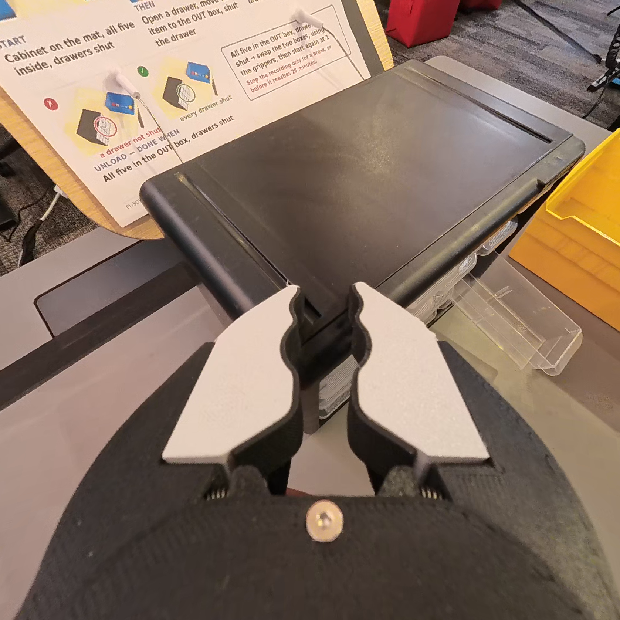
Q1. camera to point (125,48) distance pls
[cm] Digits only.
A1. 21.7

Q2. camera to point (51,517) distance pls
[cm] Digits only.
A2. 29.0

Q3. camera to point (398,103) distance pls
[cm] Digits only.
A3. 22.1

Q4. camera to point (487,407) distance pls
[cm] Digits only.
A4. 7.0

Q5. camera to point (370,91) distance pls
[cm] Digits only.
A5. 22.9

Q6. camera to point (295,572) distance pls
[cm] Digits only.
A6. 4.3

